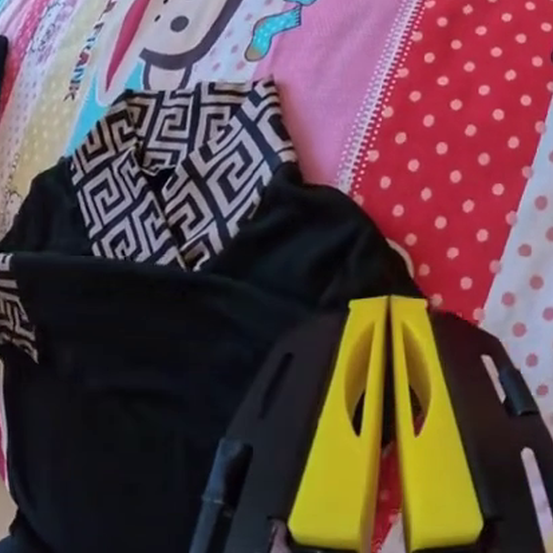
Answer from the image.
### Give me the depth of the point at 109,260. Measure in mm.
Around 264 mm.

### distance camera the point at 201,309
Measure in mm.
Looks like 237 mm.

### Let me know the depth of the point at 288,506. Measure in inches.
2.4 in from the camera.

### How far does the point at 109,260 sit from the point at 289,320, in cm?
I'd say 14.5 cm.

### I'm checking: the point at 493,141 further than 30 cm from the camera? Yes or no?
no

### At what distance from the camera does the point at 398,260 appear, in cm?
Close to 19.1 cm.

